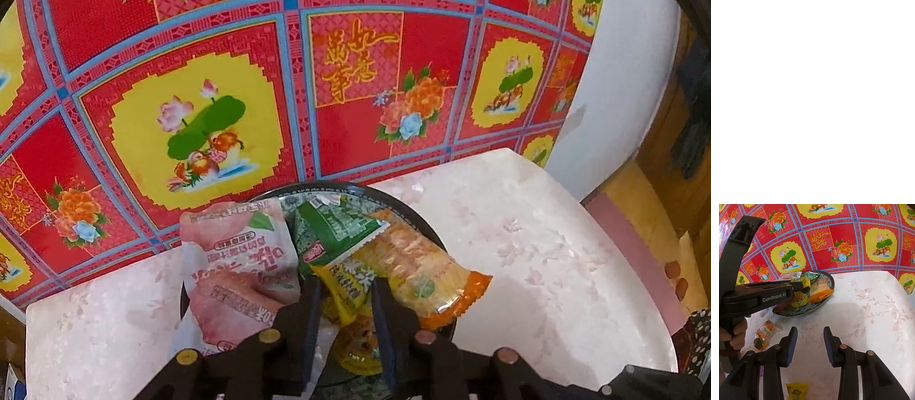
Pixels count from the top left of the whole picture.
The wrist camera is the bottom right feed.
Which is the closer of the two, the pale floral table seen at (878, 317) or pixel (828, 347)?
pixel (828, 347)

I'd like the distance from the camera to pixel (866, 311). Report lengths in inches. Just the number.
6.0

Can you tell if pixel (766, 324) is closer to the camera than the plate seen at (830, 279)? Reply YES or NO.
YES

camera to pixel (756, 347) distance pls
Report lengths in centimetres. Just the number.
15.0

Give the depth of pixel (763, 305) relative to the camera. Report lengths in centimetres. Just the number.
7.6

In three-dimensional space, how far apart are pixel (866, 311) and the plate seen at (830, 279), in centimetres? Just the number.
12.3

